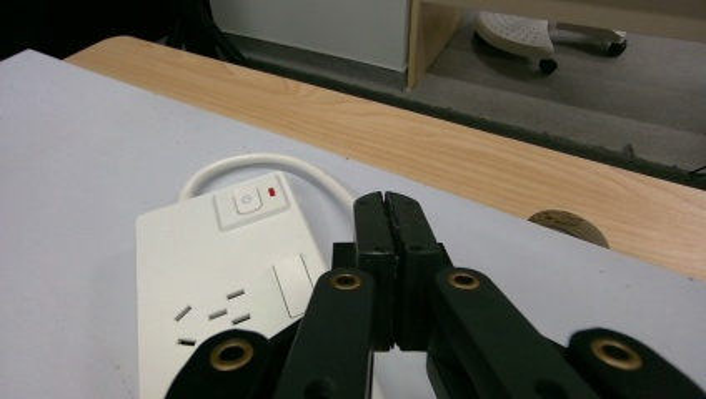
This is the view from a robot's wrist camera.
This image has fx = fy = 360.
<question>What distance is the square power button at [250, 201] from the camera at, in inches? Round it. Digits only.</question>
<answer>8</answer>
